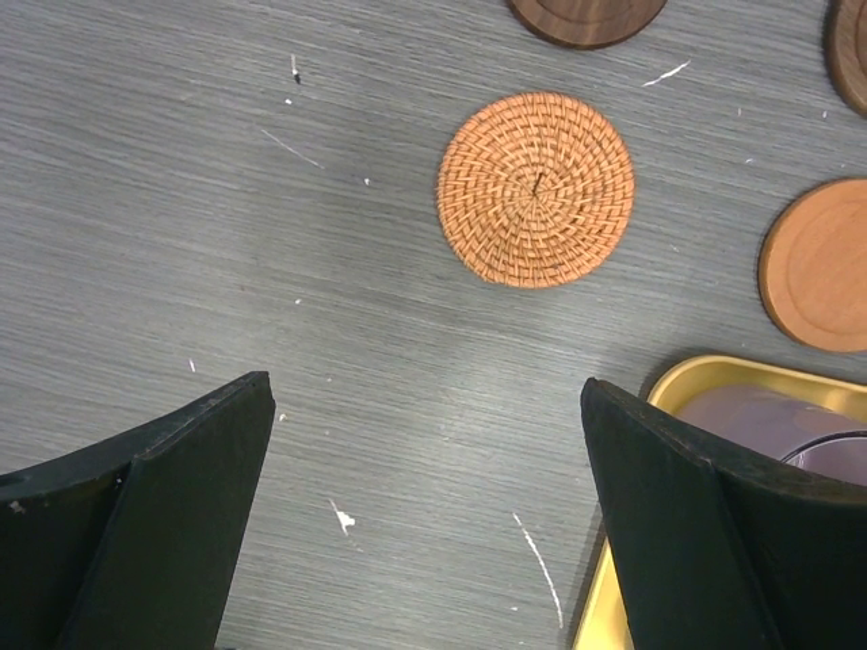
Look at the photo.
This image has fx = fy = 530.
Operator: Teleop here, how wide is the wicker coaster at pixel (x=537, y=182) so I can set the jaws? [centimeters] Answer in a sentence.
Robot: The true width of the wicker coaster at pixel (x=537, y=182) is 10 centimeters.
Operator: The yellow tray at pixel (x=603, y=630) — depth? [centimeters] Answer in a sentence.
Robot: Measured from the camera, the yellow tray at pixel (x=603, y=630) is 31 centimeters away.
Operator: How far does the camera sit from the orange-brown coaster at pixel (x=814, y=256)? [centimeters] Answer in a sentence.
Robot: The orange-brown coaster at pixel (x=814, y=256) sits 27 centimeters from the camera.
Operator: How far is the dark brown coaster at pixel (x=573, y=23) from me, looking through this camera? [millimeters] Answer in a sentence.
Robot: The camera sees the dark brown coaster at pixel (x=573, y=23) at a depth of 254 millimeters.
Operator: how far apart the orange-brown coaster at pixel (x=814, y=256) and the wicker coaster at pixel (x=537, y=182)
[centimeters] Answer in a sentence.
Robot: The wicker coaster at pixel (x=537, y=182) lies at a distance from the orange-brown coaster at pixel (x=814, y=256) of about 15 centimeters.
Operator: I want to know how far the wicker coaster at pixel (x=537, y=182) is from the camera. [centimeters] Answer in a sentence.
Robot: The camera sees the wicker coaster at pixel (x=537, y=182) at a depth of 27 centimeters.
